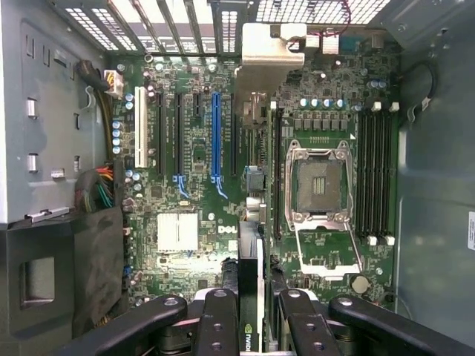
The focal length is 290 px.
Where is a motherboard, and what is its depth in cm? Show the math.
Pixel: (197, 163)
Endpoints: (125, 179), (394, 171)
Apparent size = √((394 − 125)² + (179 − 171)²) = 269 px
Actual size ≈ 30.2 cm
Depth = focal length × actual size ÷ apparent size = 290 × 30.2 ÷ 269 = 32.6 cm
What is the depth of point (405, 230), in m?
0.319
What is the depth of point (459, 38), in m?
0.242
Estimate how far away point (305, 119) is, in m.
0.322
